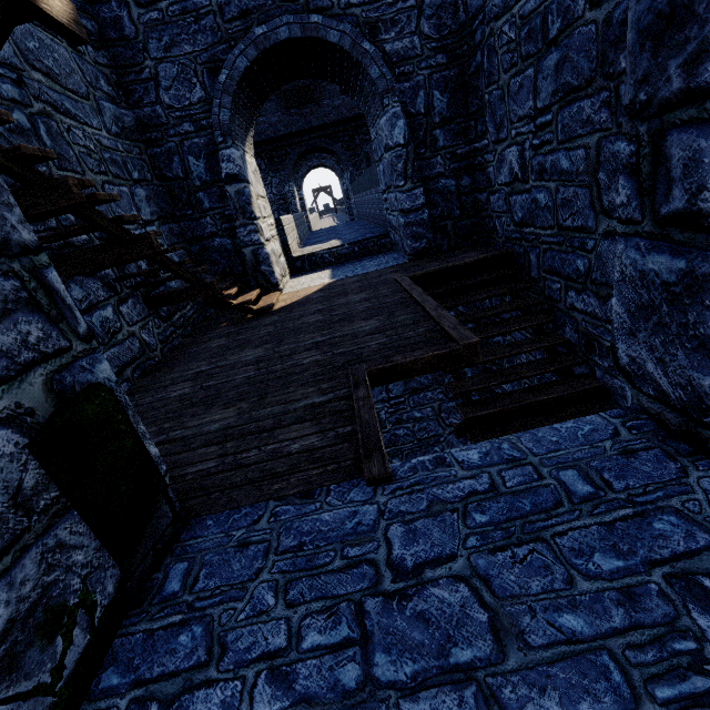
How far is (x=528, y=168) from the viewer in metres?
5.27

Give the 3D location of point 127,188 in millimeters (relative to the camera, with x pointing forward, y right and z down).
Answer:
(5566, -3575, -2618)

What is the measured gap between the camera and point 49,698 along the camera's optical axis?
1231 millimetres

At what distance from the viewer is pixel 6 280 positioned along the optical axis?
1454mm

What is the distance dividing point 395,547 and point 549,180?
522 cm

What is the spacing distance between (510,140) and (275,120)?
14107 mm

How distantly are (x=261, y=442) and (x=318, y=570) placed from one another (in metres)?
1.21

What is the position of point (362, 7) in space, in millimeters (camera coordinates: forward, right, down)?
(5953, 121, -5832)

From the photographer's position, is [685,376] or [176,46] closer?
[685,376]

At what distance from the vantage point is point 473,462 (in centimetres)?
201

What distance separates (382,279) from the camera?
261 inches

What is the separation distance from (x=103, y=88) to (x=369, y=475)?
7316 mm

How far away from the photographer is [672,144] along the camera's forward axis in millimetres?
1451

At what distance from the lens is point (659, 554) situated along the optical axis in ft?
4.42

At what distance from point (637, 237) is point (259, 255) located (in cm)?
647

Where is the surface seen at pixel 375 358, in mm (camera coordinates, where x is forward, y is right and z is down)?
(3502, 202, 38)

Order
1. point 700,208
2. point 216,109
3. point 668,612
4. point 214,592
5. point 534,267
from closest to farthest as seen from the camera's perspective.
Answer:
point 668,612
point 700,208
point 214,592
point 534,267
point 216,109

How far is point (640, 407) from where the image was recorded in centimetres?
208

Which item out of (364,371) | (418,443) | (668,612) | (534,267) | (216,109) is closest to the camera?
(668,612)

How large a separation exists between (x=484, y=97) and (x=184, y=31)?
512 centimetres

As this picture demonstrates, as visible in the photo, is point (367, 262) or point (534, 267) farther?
point (367, 262)

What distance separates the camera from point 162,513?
6.31 feet

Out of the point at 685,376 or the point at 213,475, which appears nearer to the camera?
the point at 685,376
